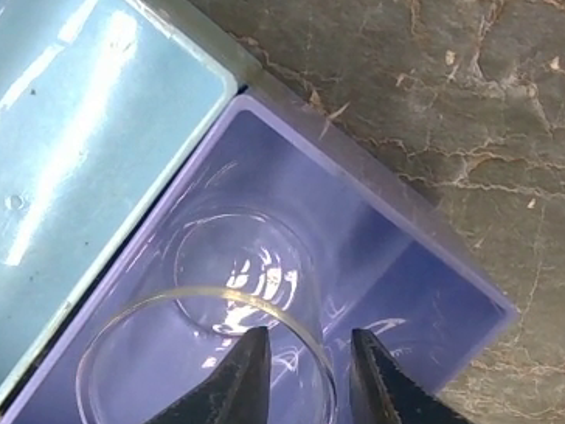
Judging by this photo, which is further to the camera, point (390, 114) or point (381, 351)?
point (390, 114)

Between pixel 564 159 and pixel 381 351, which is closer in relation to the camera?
pixel 381 351

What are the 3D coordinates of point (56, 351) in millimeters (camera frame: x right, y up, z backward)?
(-48, -30, -131)

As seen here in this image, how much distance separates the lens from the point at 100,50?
183mm

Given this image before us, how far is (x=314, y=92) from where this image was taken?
186mm

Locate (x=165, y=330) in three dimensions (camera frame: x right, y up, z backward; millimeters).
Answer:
(-40, -41, -210)

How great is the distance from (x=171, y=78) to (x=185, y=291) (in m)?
0.07

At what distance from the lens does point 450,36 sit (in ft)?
0.59

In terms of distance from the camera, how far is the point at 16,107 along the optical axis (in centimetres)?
18.9

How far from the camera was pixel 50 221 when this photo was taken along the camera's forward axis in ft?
0.65

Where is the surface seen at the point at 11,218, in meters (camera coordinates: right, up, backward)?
(-0.086, -0.002, -0.199)

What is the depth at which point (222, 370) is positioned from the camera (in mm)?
113

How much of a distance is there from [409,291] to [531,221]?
54mm

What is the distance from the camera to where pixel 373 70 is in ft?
0.60

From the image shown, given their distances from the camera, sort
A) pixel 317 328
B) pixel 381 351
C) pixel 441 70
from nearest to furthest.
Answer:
pixel 381 351
pixel 441 70
pixel 317 328

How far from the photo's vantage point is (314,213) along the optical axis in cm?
19.4

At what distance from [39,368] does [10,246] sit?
0.268 ft

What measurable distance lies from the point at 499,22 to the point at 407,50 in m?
0.03

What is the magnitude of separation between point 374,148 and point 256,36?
0.05 meters

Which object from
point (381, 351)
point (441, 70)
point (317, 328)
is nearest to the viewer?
point (381, 351)

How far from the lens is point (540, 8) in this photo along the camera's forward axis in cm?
17.5

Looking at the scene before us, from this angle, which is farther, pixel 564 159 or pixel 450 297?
pixel 564 159
